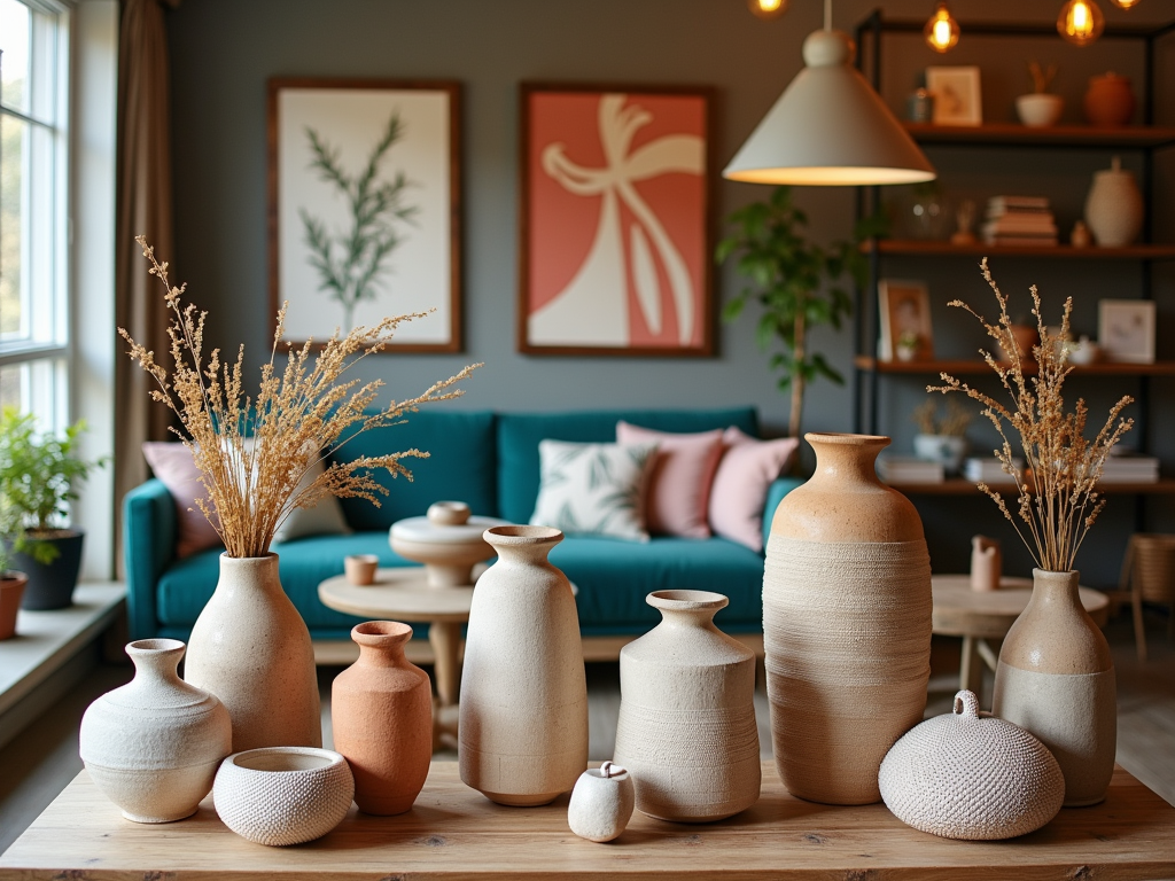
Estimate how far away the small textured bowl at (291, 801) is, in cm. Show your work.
Opposite edges: (212, 795), (354, 795)
Physical span: about 16.4 cm
Span in pixels = 354 - 212 = 142 px
Focal length: about 1170 px
Distance from the camera = focal length * physical span / span in pixels = 1170 * 16.4 / 142 = 135.1 cm
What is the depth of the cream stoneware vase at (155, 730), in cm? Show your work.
Opposite edges: (155, 638), (155, 823)
Physical span: about 22.0 cm
Span in pixels = 823 - 638 = 185 px
Distance from the camera = focal length * physical span / span in pixels = 1170 * 22.0 / 185 = 139.1 cm
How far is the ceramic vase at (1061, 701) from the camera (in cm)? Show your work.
Opposite edges: (1066, 571), (1066, 806)
Physical span: about 30.8 cm
Span in pixels = 806 - 571 = 235 px
Distance from the camera = focal length * physical span / span in pixels = 1170 * 30.8 / 235 = 153.3 cm
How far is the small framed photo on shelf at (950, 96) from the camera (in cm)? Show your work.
Opposite edges: (953, 66), (953, 125)
Physical span: about 24.4 cm
Span in pixels = 125 - 66 = 59 px
Distance from the camera = focal length * physical span / span in pixels = 1170 * 24.4 / 59 = 483.9 cm
